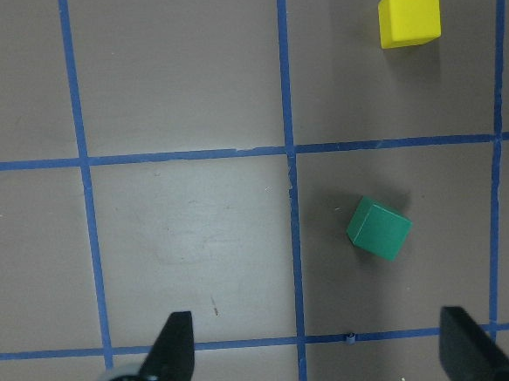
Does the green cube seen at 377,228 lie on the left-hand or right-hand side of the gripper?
Right.
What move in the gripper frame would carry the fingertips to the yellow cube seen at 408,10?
11.5 centimeters right, then 19.4 centimeters up, then 26.6 centimeters forward.
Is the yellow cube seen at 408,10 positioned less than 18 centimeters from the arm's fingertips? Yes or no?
No.
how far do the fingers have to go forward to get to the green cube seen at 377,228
About 27.2 centimeters.
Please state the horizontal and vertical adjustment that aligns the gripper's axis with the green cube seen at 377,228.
9.1 centimeters right, then 3.2 centimeters down.
